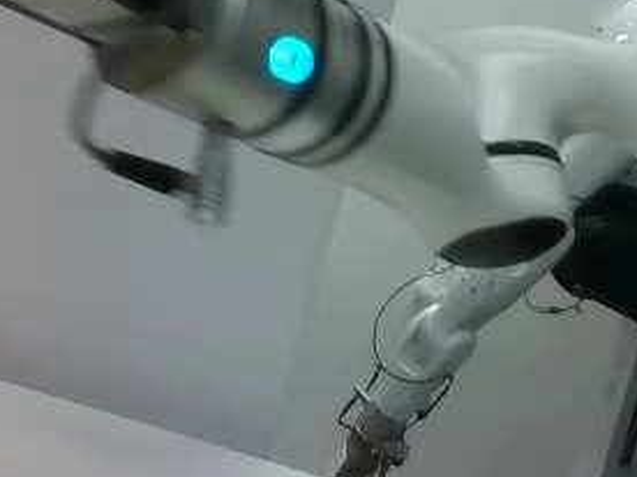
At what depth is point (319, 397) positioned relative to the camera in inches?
104.86

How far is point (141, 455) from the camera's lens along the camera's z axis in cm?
75.3

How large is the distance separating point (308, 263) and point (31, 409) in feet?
0.600

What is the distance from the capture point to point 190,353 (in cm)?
84.4

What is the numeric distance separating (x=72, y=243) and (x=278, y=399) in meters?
0.155

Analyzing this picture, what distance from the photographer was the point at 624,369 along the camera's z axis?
6.937ft

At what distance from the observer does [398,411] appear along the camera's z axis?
6.633 ft

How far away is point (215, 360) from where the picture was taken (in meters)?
0.845

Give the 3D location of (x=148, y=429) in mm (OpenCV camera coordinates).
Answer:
(-95, 108, 797)

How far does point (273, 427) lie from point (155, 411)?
0.233 ft

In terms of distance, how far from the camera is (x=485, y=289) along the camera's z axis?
1934mm

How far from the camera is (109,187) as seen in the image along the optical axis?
0.831m

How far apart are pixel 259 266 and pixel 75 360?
0.408 feet

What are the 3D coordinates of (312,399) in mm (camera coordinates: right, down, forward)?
(-11, 302, 2663)

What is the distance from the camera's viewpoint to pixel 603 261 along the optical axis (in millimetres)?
1989

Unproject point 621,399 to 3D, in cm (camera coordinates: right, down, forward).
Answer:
(44.2, 23.4, 210.3)
